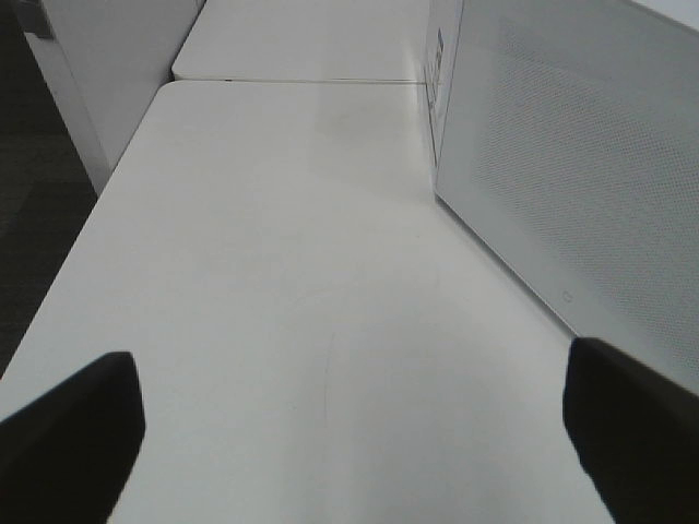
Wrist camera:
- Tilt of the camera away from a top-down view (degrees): 41°
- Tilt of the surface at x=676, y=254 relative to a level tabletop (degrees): 89°
